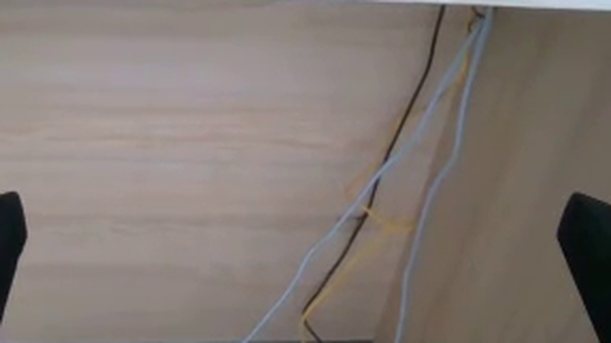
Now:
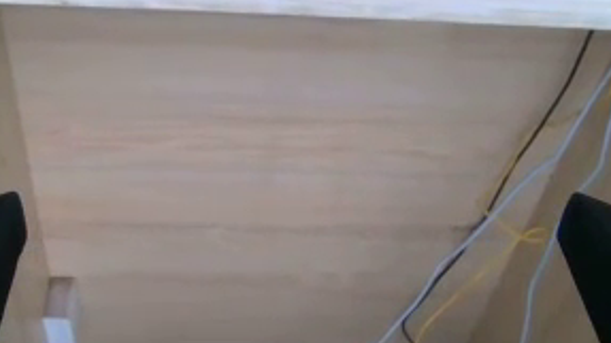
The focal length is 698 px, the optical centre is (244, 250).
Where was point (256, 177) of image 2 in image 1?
[130, 167]
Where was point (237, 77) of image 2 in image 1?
[93, 66]
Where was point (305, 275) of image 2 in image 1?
[198, 266]
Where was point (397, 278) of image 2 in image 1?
[291, 268]
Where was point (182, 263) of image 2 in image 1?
[71, 253]
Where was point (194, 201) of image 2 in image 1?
[72, 190]
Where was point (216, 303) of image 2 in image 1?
[113, 294]
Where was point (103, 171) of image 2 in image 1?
out of view
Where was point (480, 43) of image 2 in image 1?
[332, 30]
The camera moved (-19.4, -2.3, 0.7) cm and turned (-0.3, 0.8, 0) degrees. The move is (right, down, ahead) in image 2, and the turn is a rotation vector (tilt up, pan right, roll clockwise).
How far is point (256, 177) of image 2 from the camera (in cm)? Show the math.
Same point in image 1: (130, 167)
Lens distortion: small
Corrected for the turn = (130, 167) rotated by (0.3, -0.8, 0) degrees = (120, 163)
Disparity in x = 120 - 256 = -136 px
Pixels from centre = 120 - 244 = -124 px
Depth = (focal length · move right - pixels from centre · move ahead) / disparity = (698 · (-19.4) - (-124) · 0.7) / (-136) = (-13541.2 - (-86.8)) / (-136) = -13454.4 / (-136) = 98.9 cm
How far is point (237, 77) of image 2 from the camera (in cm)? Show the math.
Same point in image 1: (93, 66)
Lens distortion: small
Corrected for the turn = (93, 66) rotated by (0.3, -0.8, 0) degrees = (83, 62)
Disparity in x = 83 - 237 = -154 px
Pixels from centre = 83 - 244 = -161 px
Depth = (focal length · move right - pixels from centre · move ahead) / disparity = (698 · (-19.4) - (-161) · 0.7) / (-154) = (-13541.2 - (-112.7)) / (-154) = -13428.5 / (-154) = 87.2 cm
